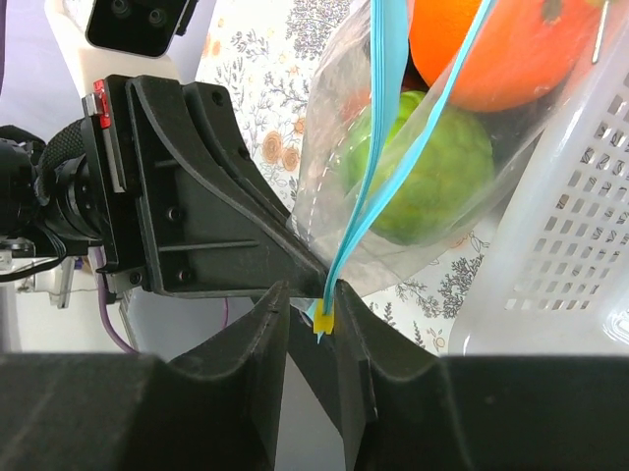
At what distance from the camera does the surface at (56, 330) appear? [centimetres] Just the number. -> 200.3
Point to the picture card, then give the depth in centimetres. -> No picture card in this image.
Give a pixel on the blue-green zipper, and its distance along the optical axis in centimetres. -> (378, 118), 11.4 centimeters
